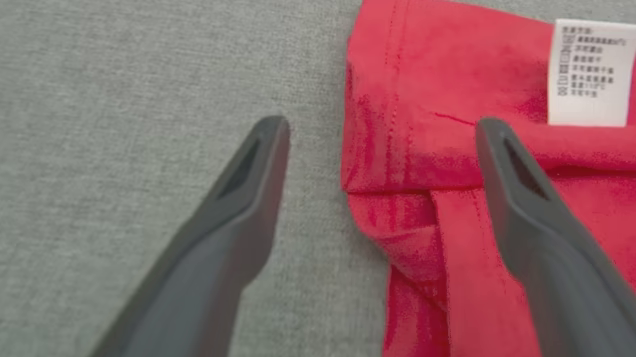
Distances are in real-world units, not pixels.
The Euclidean distance from pixel (580, 83) to pixel (368, 175) measures 3 inches.
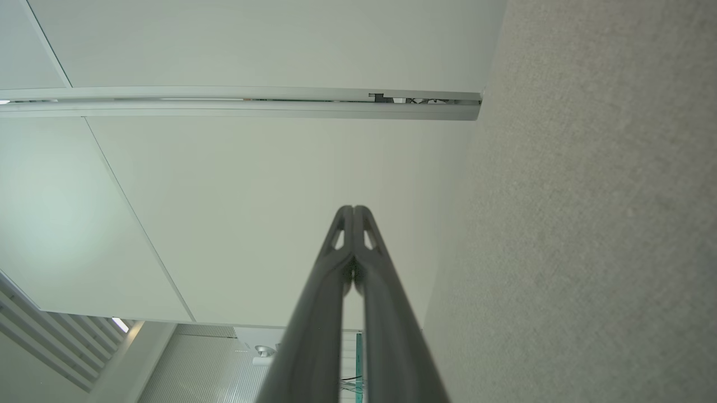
The Euclidean distance from pixel (450, 249) to pixel (568, 158) measures 11 inches.
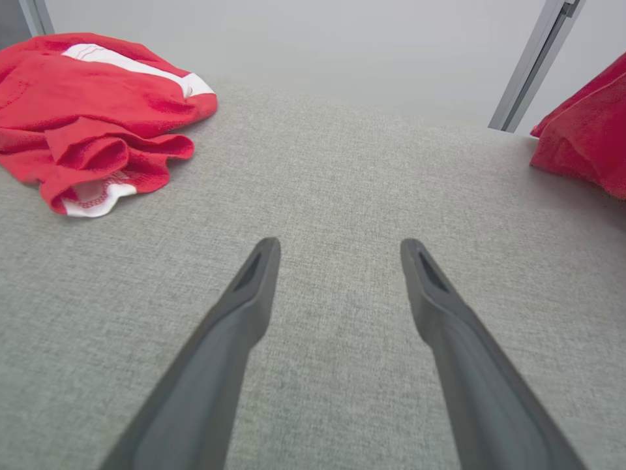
The Euclidean distance from pixel (476, 177) to pixel (448, 226) measures 3 inches.
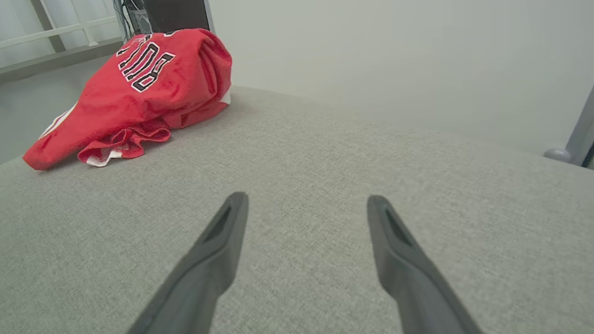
The Euclidean distance from pixel (260, 311) to pixel (583, 319) measures 7 inches.
